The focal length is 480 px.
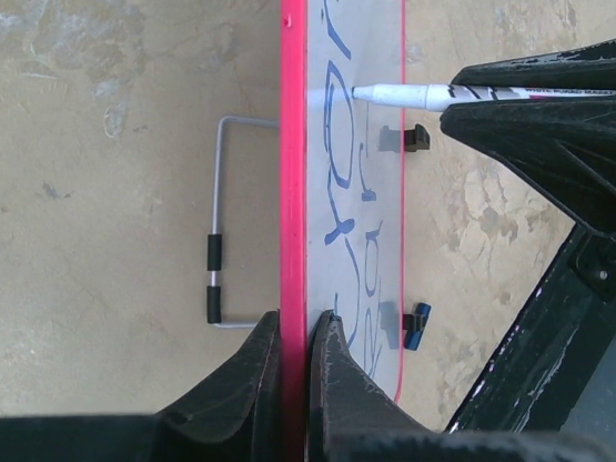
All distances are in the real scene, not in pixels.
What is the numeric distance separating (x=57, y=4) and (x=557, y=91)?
31.2 centimetres

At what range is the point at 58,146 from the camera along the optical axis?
1.038 ft

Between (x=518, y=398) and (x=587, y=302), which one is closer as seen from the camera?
(x=518, y=398)

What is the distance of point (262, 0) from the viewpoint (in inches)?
14.44

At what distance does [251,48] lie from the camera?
363 millimetres

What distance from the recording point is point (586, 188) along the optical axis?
166mm

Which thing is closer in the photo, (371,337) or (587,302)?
(371,337)

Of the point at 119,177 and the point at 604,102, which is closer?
the point at 604,102

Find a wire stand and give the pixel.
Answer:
(214, 253)

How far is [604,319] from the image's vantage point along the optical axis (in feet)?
1.59

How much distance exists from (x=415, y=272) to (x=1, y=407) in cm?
31.6

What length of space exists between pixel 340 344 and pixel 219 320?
0.809 feet

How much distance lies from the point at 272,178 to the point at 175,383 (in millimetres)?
165

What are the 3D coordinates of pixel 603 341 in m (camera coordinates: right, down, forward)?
(0.312, 0.117, 0.484)

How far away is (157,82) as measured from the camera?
13.33 inches

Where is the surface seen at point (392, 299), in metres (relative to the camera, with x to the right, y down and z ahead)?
(0.054, 0.043, 0.300)

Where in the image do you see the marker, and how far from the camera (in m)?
(404, 94), 0.182 m

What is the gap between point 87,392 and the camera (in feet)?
1.05

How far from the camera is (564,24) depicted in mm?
479
